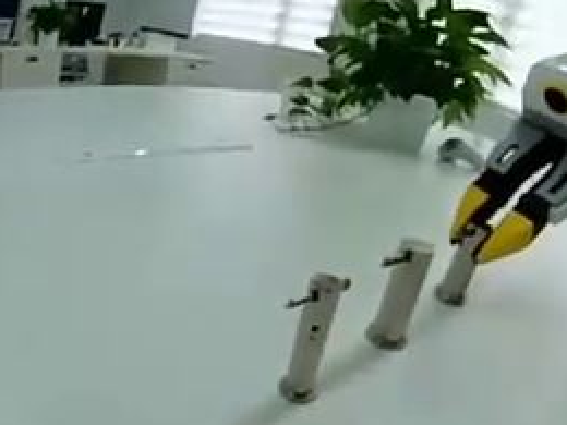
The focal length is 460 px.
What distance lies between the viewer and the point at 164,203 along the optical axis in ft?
1.350

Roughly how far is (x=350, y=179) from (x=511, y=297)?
30.3cm

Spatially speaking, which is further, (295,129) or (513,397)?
(295,129)

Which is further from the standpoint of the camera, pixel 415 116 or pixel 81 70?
pixel 81 70

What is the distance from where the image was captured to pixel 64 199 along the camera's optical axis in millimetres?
377

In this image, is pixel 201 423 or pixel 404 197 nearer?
pixel 201 423

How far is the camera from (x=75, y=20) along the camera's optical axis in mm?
3054

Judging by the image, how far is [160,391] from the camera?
19.4 cm

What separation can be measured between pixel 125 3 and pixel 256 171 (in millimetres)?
5474

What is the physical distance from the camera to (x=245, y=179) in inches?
20.60

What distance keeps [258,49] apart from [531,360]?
11.833 ft

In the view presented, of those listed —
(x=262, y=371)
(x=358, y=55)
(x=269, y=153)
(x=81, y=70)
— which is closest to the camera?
(x=262, y=371)

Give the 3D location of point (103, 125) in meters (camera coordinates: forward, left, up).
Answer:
(0.663, 0.275, 0.138)

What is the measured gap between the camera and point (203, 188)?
0.469 m

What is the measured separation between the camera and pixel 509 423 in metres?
0.210

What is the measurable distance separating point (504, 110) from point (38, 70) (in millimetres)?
2774

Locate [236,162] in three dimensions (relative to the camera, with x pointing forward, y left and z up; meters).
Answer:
(0.592, 0.060, 0.065)

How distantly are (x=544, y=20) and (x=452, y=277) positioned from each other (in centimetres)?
244.1

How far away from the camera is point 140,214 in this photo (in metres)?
0.377

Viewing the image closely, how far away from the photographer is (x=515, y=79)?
2.244 m

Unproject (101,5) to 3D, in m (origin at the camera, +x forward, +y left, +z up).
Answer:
(3.391, 1.533, 1.766)

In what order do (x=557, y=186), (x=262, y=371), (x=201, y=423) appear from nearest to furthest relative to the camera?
(x=201, y=423) < (x=262, y=371) < (x=557, y=186)

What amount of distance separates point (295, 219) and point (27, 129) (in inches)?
16.98
